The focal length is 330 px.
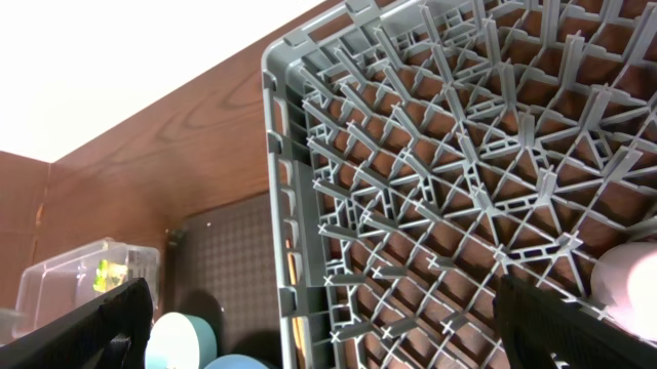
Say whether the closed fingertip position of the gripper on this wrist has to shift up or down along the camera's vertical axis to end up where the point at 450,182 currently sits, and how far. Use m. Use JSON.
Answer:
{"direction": "up", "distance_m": 0.034}

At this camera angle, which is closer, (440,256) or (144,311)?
(144,311)

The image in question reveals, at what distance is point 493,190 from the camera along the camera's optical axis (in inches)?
13.89

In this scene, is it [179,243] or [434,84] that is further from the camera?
[179,243]

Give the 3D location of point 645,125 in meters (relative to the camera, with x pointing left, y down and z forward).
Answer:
(-0.286, -0.051, 0.296)

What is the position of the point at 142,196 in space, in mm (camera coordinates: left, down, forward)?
(388, 29, 703)

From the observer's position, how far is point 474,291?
342 millimetres

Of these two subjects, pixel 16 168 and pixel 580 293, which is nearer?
pixel 580 293

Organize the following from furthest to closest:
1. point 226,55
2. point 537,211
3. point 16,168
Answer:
1. point 16,168
2. point 226,55
3. point 537,211

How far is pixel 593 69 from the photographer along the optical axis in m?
0.333

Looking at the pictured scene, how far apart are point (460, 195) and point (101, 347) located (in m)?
0.357

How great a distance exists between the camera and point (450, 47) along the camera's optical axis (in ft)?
1.336

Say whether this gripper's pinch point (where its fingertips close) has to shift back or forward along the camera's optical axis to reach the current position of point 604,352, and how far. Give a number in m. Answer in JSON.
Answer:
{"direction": "back", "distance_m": 0.035}

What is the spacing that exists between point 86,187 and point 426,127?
0.852 meters

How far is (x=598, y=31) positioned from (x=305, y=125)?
0.353 metres

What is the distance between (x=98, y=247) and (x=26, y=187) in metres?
0.600

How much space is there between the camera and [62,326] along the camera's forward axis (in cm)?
6.5

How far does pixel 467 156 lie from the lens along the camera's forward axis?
355mm

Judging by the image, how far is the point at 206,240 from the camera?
1.858ft

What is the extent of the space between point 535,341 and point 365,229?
0.341m

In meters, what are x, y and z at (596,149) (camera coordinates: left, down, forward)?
(-0.259, -0.032, 0.314)

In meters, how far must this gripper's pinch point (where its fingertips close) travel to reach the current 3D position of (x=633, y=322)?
0.255

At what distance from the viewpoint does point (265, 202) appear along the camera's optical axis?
51.9 centimetres

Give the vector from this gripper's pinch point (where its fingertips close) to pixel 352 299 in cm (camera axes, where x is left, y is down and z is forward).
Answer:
(-3.3, 10.6, 30.4)

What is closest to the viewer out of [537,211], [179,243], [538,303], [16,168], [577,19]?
[538,303]

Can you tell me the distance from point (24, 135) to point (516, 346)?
3.776 feet

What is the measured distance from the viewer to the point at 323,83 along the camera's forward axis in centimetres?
48.7
